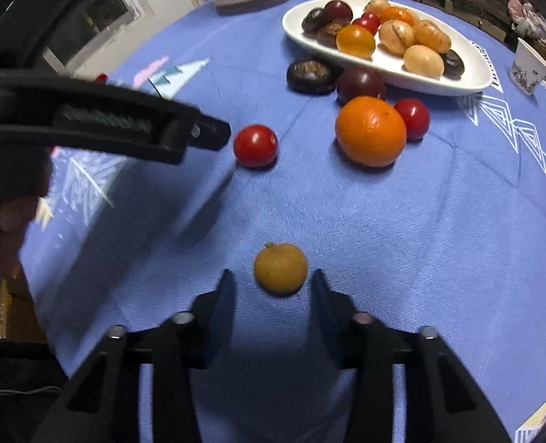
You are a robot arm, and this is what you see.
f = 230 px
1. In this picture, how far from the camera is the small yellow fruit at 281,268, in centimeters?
Its depth is about 11.3 centimeters.
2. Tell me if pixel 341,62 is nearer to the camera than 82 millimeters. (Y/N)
N
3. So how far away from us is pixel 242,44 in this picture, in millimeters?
235 millimeters or so.
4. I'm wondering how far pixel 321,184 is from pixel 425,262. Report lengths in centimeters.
Looks like 8.6 centimeters.
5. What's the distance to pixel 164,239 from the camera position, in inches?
6.2 inches.
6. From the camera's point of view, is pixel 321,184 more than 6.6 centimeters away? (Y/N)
Y
